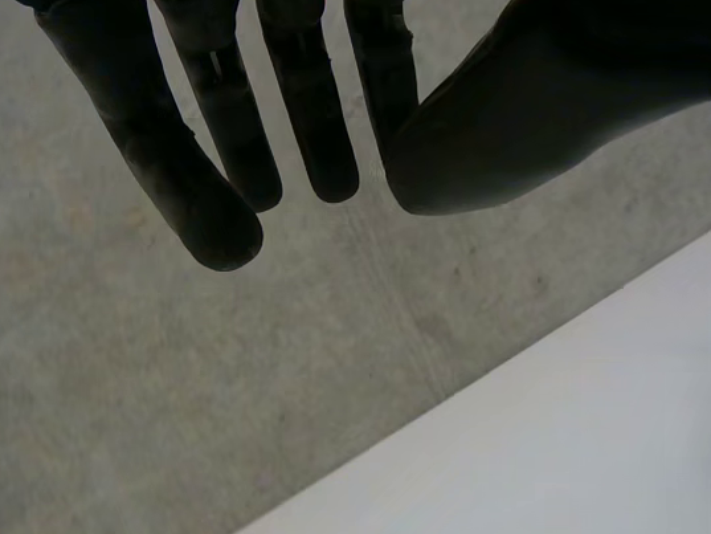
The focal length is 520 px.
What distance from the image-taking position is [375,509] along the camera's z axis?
57.3cm

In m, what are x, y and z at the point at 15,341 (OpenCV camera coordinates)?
(-0.395, 0.086, 0.610)

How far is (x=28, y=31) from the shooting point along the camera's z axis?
609 mm

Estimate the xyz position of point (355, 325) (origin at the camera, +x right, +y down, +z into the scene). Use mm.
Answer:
(0, 79, 705)

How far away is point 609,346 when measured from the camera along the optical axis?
26.17 inches

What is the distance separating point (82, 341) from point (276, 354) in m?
0.23

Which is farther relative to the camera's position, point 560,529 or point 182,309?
point 182,309

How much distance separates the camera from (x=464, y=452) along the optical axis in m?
0.59

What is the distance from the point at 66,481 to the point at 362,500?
35.3 cm

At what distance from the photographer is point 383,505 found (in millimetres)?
571

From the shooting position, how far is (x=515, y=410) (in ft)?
2.05

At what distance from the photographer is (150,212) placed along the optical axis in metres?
0.64

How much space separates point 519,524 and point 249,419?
35.8cm

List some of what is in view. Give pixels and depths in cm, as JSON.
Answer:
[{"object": "wall", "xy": [106, 387], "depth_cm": 63.2}]

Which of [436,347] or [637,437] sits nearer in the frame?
[637,437]

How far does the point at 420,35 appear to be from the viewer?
721 millimetres

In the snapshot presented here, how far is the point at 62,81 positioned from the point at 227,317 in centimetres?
33.9
